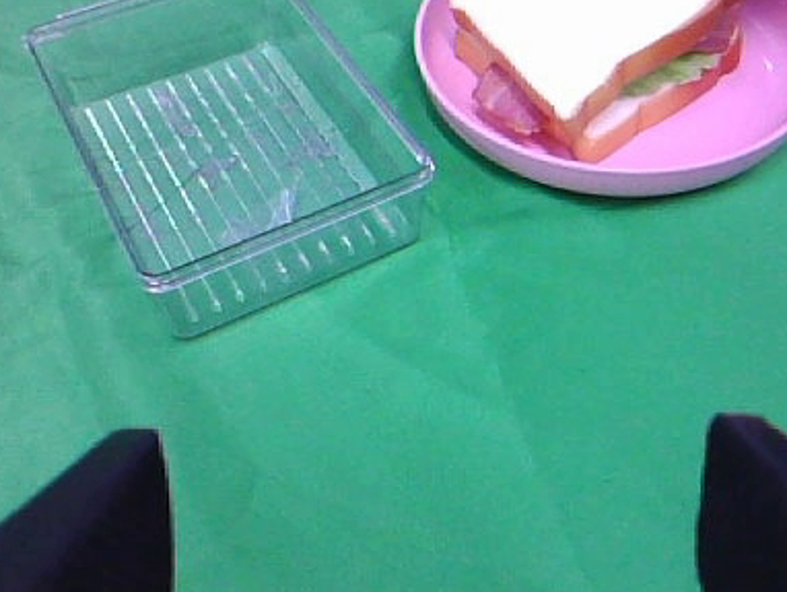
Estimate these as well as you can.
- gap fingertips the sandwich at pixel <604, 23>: 402 mm.
